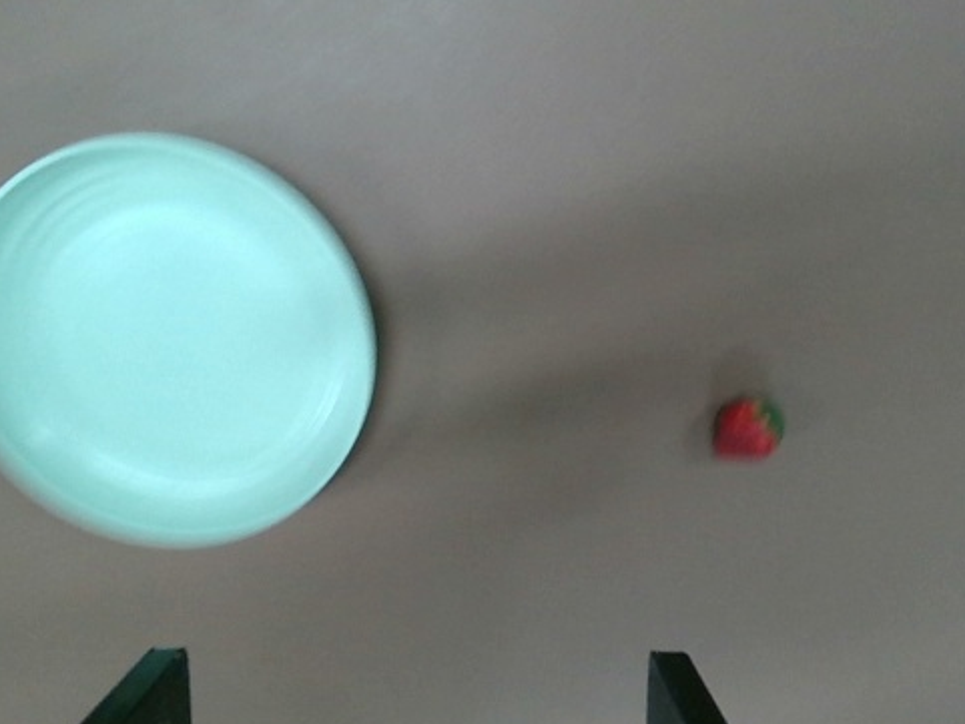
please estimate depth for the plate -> approx. 37.3 cm
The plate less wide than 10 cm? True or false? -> false
